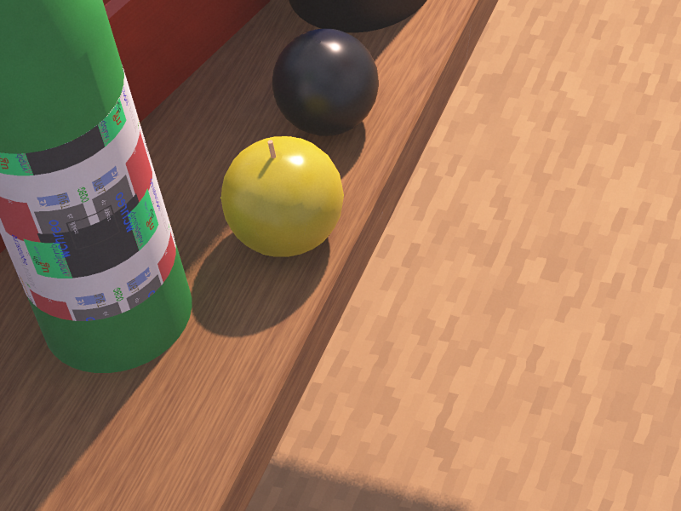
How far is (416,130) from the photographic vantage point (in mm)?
889

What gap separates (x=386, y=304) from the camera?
1696 mm

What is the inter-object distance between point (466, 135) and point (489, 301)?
0.25 meters

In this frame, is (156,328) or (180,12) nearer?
(156,328)

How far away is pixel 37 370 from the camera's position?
80.1cm

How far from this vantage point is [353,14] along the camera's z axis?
92.9 centimetres

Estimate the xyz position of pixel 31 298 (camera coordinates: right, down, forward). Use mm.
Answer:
(-146, 20, 773)

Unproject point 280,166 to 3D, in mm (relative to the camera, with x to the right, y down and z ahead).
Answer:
(-29, -43, 794)

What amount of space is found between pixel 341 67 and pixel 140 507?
0.25 metres

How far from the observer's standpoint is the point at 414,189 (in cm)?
180.1

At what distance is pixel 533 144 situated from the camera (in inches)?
71.82

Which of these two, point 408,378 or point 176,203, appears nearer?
point 176,203

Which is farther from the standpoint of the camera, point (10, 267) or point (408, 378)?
point (408, 378)

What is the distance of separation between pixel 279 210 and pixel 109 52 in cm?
14.0

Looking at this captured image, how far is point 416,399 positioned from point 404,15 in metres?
0.73

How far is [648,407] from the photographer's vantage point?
1.57 metres

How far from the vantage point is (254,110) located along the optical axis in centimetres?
90.6

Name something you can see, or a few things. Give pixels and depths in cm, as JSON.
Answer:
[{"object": "ball", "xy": [325, 82], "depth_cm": 84.3}]
